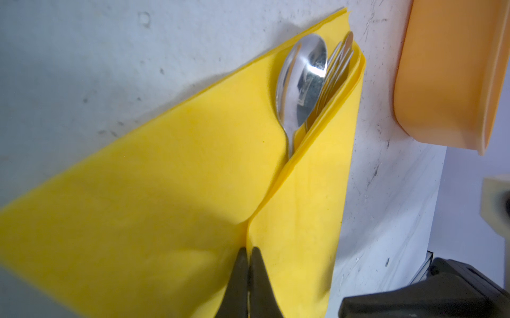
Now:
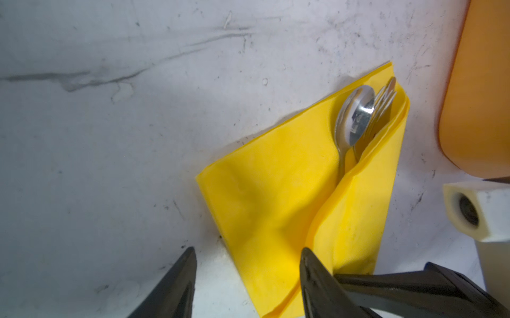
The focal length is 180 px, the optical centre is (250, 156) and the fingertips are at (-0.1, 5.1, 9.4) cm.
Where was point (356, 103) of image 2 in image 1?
[302, 61]
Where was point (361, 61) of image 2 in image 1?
[310, 3]
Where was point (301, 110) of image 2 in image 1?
[224, 73]
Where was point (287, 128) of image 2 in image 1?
[202, 103]
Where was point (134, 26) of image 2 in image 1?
out of view
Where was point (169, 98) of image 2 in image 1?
out of view
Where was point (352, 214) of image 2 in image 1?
[306, 214]
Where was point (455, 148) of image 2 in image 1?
[408, 115]
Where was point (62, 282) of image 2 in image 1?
out of view
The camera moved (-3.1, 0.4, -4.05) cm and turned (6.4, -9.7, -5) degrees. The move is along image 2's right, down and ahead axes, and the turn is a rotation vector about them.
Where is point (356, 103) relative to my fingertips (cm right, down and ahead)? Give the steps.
In image 1: (302, 61)
Lens distortion: small
Corrected for the turn = (302, 61) rotated by (-6.4, 9.7, 5) degrees = (341, 86)
Disparity in y = 86 - 103 = -17 px
Pixels from centre = 86 - 156 = -70 px
Depth = (focal length * move down - pixels from centre * move ahead) / disparity = (180 * 0.4 - (-70) * (-4.05)) / (-17) = (72 - 283.5) / (-17) = -211.5 / (-17) = 12.4 cm
Right of the camera ~ 7.3 cm
Down from the camera ~ -3.5 cm
Offset = (right, down, depth) - fingertips = (7.3, -3.5, 12.4) - (-0.1, 5.1, 9.4) = (7.4, -8.6, 3.0) cm
Between the fingers? no
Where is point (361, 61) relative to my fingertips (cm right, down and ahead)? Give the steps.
In image 1: (310, 3)
Lens distortion: small
Corrected for the turn = (310, 3) rotated by (-6.4, 9.7, 5) degrees = (352, 32)
Disparity in y = 32 - 61 = -29 px
Pixels from centre = 32 - 156 = -124 px
Depth = (focal length * move down - pixels from centre * move ahead) / disparity = (180 * 0.4 - (-124) * (-4.05)) / (-29) = (72 - 502.2) / (-29) = -430.2 / (-29) = 14.8 cm
Right of the camera ~ 9.2 cm
Down from the camera ~ -7.3 cm
Offset = (right, down, depth) - fingertips = (9.2, -7.3, 14.8) - (-0.1, 5.1, 9.4) = (9.3, -12.4, 5.4) cm
Between the fingers? no
